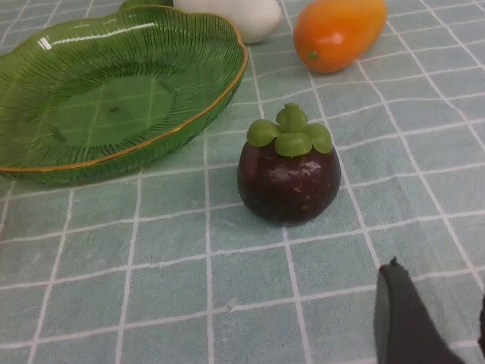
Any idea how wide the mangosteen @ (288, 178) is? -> The mangosteen @ (288, 178) has a width of 6.0 cm.
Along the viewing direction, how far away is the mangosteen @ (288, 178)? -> From where the picture was taken, the mangosteen @ (288, 178) is about 26.1 cm away.
